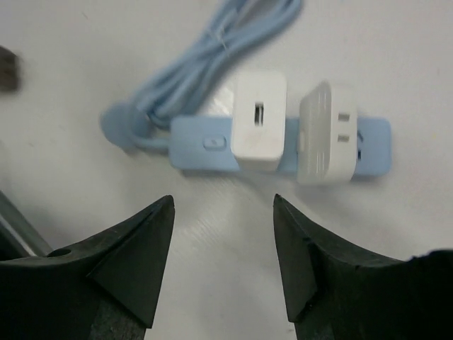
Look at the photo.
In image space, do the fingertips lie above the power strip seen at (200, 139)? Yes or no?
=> No
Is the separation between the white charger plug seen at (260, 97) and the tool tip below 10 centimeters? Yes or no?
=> Yes
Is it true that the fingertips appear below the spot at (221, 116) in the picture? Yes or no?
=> Yes
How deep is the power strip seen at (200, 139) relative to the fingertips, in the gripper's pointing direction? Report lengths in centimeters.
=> Roughly 8 centimeters
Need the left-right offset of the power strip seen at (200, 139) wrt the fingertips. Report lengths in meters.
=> 0.02 meters to the left
